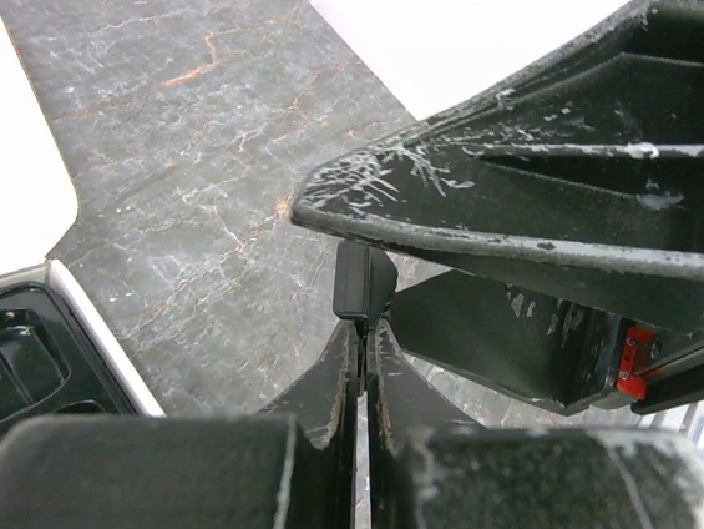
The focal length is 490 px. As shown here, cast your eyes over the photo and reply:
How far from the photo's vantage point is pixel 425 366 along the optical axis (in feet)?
1.340

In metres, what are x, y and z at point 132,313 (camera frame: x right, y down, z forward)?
(-0.147, 0.033, 0.331)

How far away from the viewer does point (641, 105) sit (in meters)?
0.094

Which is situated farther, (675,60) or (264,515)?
(675,60)

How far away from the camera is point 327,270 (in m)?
0.424

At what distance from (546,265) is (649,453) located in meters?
0.052

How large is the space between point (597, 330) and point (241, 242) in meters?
0.303

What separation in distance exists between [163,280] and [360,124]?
313 mm

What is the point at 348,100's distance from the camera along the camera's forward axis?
0.589 meters

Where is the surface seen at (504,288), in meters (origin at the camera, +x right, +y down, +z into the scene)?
(0.058, 0.009, 0.182)

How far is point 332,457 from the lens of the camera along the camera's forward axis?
42 mm

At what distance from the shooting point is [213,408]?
0.318 metres

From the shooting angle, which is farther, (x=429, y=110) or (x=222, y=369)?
(x=429, y=110)

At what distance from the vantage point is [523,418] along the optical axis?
42.0cm

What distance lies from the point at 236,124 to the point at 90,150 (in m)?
0.137

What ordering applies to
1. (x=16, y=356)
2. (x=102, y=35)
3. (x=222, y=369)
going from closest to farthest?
(x=16, y=356) → (x=222, y=369) → (x=102, y=35)

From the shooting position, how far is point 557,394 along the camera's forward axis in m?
0.167

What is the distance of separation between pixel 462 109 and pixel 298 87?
497 mm

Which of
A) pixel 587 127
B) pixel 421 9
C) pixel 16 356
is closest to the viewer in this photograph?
pixel 587 127

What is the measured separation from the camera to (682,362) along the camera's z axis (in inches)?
4.40

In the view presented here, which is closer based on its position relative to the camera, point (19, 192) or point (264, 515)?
point (264, 515)

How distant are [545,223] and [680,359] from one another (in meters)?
0.056

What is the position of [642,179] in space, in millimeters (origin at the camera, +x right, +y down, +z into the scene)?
(52, -15, 85)
